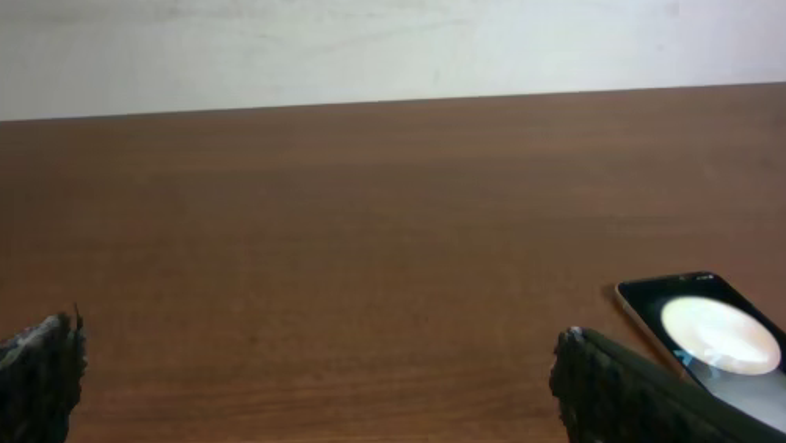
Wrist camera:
the phone located at x=730, y=349 left/right of gripper:
Right.
Aim at the phone located at x=730, y=349 image vertical direction:
Down.
fingertip plane to the phone located at x=730, y=349:
14cm.
